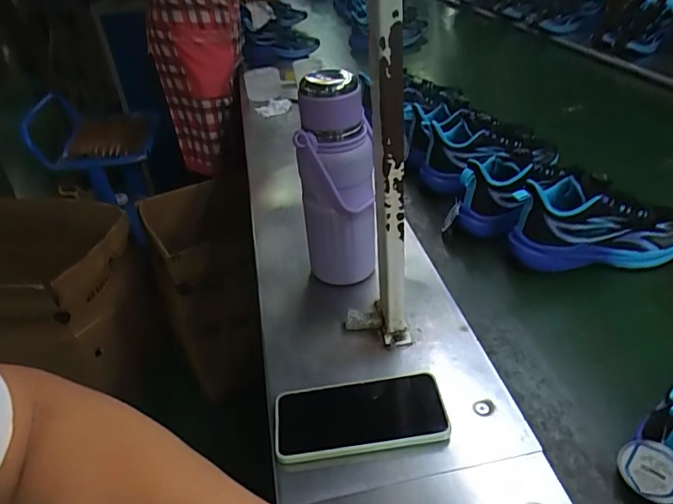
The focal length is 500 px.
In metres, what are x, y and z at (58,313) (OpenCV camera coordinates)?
(-0.631, 0.139, 1.143)

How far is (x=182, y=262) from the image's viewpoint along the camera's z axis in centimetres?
110.3

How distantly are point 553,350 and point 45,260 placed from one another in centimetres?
130.5

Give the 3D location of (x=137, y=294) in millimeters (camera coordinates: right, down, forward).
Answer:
(-487, 104, 1235)

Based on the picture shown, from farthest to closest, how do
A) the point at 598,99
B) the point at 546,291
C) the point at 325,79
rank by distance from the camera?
the point at 598,99 > the point at 546,291 > the point at 325,79

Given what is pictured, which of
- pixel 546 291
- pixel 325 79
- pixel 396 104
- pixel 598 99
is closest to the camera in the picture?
pixel 396 104

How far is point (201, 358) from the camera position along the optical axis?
1.26 m

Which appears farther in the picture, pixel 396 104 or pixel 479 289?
pixel 479 289

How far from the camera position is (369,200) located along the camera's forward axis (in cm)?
58.3

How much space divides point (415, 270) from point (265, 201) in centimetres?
31.3

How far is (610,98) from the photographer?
1.20 meters

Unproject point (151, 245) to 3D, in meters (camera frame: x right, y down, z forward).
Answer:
(-0.464, -0.016, 1.261)

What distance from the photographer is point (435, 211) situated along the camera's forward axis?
835mm

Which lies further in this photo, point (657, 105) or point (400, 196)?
point (657, 105)

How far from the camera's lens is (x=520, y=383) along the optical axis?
0.53 meters

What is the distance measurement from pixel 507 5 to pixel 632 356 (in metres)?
1.87

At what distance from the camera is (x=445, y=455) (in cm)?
45.6

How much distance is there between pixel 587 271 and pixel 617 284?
0.139ft

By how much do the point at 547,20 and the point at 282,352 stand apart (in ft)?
5.37

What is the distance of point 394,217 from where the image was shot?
0.49 m

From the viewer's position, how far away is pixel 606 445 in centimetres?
46.3

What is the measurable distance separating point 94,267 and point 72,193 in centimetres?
43.2

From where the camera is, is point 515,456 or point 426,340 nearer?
point 515,456
